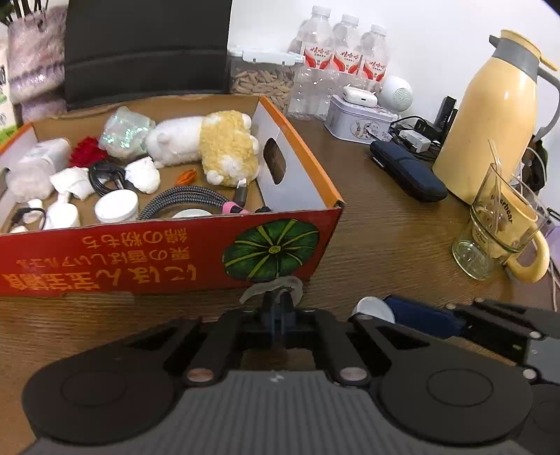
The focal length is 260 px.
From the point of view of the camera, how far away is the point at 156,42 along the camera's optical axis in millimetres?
255

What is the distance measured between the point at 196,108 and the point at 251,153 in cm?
11.3

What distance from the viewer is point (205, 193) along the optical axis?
0.221 m

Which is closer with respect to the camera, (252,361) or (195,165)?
(252,361)

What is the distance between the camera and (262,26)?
13.96 inches

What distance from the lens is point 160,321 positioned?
0.149 metres

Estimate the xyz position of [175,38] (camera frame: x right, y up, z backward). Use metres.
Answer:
(-0.138, 0.265, -0.258)

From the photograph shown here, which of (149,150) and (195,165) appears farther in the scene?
(195,165)

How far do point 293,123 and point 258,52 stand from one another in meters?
0.151

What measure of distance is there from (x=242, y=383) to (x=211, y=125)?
250 millimetres

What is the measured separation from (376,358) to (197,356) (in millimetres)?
53

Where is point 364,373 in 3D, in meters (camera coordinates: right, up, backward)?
(0.022, -0.036, -0.058)

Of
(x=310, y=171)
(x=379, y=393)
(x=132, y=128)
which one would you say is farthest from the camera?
(x=132, y=128)

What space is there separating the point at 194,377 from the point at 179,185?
0.215 metres

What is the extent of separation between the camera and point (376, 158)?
0.371m

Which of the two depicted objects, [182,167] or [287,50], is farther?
[287,50]

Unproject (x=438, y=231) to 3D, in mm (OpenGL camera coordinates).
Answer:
(192, 4, -271)

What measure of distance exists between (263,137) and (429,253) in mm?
217

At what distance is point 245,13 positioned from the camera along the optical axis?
0.330m

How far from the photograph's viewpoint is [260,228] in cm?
13.9

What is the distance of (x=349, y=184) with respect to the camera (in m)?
0.306

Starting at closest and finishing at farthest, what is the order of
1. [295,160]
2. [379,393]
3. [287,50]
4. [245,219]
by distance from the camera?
[379,393] → [245,219] → [295,160] → [287,50]

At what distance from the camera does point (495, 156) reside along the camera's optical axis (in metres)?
0.270
